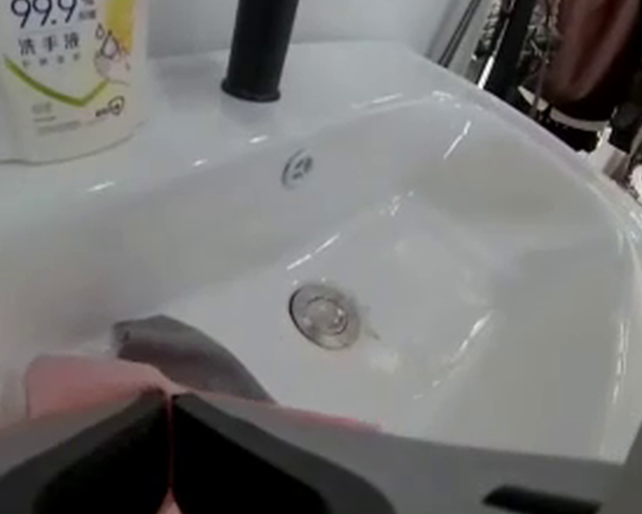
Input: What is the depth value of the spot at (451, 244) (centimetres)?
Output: Depth: 41.2 cm.
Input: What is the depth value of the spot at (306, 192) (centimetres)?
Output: Depth: 28.2 cm.
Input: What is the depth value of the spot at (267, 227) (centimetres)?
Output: Depth: 26.6 cm.
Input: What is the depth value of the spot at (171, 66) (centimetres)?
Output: Depth: 23.0 cm.
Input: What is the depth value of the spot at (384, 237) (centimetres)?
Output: Depth: 38.2 cm.
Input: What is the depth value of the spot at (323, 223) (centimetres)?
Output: Depth: 33.2 cm.
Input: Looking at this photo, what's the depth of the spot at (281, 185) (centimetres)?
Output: The depth is 25.0 cm.
